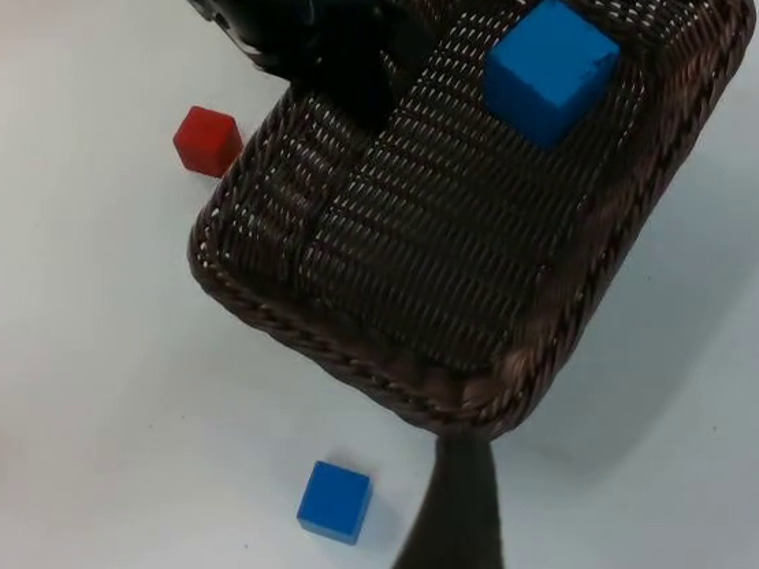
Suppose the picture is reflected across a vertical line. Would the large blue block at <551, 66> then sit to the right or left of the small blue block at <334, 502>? left
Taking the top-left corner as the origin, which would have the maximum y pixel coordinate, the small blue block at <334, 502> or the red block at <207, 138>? the small blue block
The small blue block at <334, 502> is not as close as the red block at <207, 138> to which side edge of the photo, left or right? left
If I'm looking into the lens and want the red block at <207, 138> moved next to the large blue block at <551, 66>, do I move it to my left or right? left
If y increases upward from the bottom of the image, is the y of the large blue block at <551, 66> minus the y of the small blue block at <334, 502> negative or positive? positive
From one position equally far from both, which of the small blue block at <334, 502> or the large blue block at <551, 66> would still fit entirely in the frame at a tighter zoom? the small blue block
